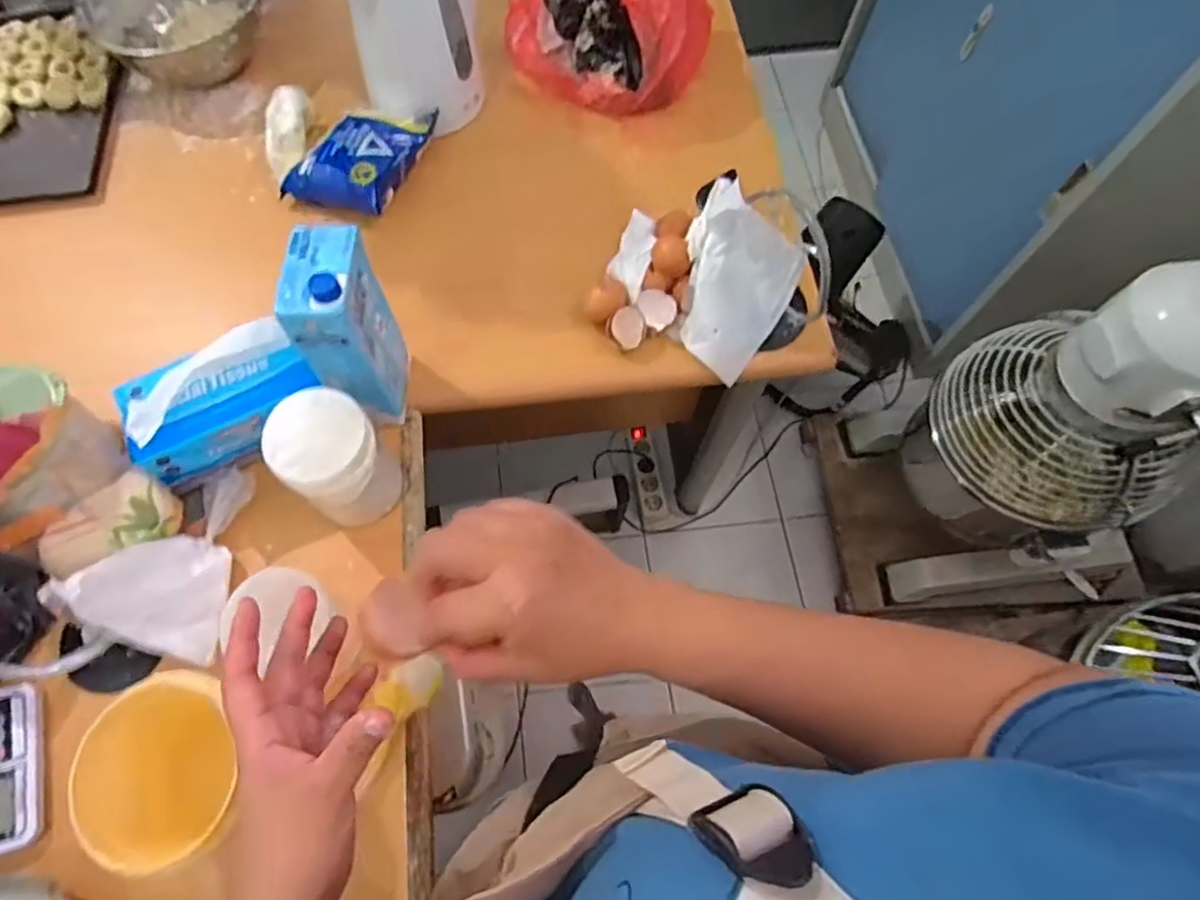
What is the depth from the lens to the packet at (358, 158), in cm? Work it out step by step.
Edges: (280, 193), (436, 114)
Actual size across the view ≈ 21.6 cm
Apparent size = √((436 − 280)² + (193 − 114)²) = 175 px
Focal length ≈ 650 px
Distance from the camera = focal length × actual size ÷ apparent size = 650 × 21.6 ÷ 175 = 80.2 cm
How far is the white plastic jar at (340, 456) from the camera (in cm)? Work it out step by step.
Edges: (279, 402), (390, 512)
Actual size across the view ≈ 14.6 cm
Apparent size = √((390 − 279)² + (512 − 402)²) = 156 px
Distance from the camera = focal length × actual size ÷ apparent size = 650 × 14.6 ÷ 156 = 60.8 cm
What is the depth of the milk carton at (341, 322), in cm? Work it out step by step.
Edges: (309, 224), (391, 422)
Actual size across the view ≈ 20.2 cm
Apparent size = √((391 − 309)² + (422 − 224)²) = 214 px
Distance from the camera = focal length × actual size ÷ apparent size = 650 × 20.2 ÷ 214 = 61.4 cm
